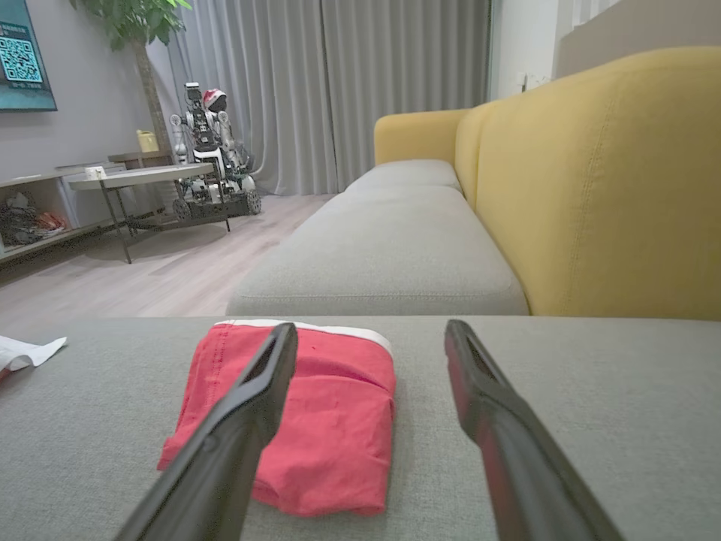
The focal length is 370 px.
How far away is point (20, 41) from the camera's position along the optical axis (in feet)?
7.54

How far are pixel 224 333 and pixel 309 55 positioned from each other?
387.3 centimetres

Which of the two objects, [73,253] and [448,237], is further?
[73,253]

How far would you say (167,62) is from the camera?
3695 millimetres

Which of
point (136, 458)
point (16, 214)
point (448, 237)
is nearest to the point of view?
point (136, 458)

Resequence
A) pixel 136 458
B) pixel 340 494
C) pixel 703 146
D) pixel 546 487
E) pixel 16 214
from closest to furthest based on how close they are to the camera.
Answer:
1. pixel 546 487
2. pixel 340 494
3. pixel 136 458
4. pixel 703 146
5. pixel 16 214

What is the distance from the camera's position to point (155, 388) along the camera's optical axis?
0.36m

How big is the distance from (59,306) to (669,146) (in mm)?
2080

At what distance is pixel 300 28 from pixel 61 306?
123.13 inches

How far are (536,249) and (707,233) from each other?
0.22 metres

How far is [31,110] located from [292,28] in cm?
221.0

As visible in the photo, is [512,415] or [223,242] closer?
[512,415]

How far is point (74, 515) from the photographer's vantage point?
0.761 ft

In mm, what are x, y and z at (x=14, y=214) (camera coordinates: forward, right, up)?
(2162, -2027, 330)

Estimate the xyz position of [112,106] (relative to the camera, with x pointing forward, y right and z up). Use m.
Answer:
(3.064, -1.997, 1.319)

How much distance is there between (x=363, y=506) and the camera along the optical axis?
20.1 centimetres

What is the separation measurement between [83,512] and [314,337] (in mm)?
198

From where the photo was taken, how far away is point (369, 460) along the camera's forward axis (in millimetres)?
220

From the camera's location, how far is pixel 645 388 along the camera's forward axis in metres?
0.30

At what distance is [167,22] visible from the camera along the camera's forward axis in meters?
2.97

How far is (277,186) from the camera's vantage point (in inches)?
160.21

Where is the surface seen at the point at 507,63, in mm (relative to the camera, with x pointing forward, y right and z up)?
(2554, 981, 1379)

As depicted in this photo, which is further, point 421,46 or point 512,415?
point 421,46
